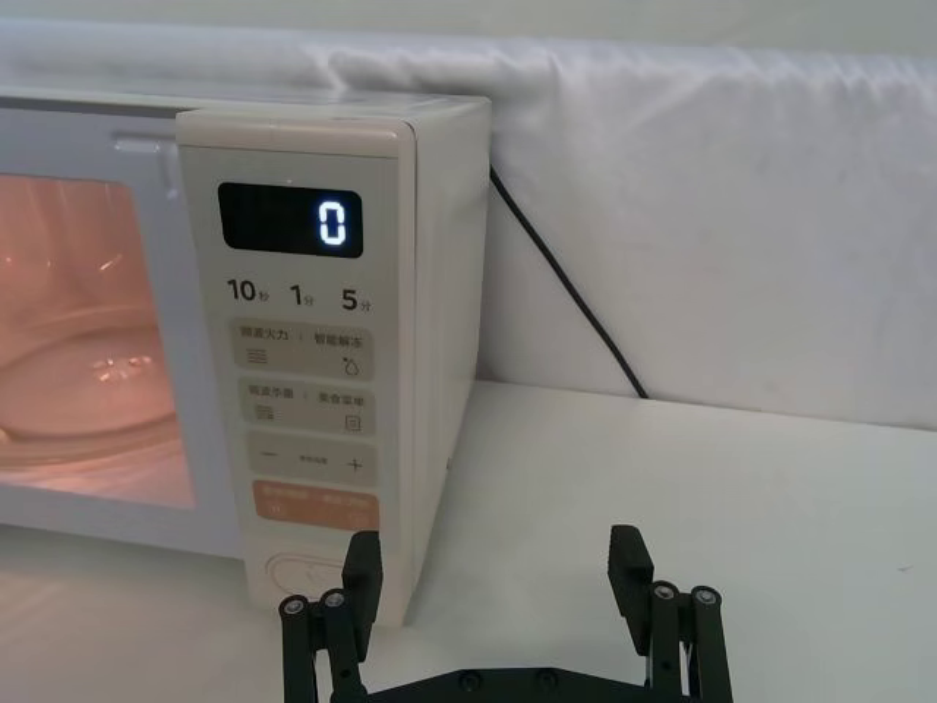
If you measured the display at (265, 218) with a tape, what would you get along its longest side? I need it in cm.
=> About 5.3cm.
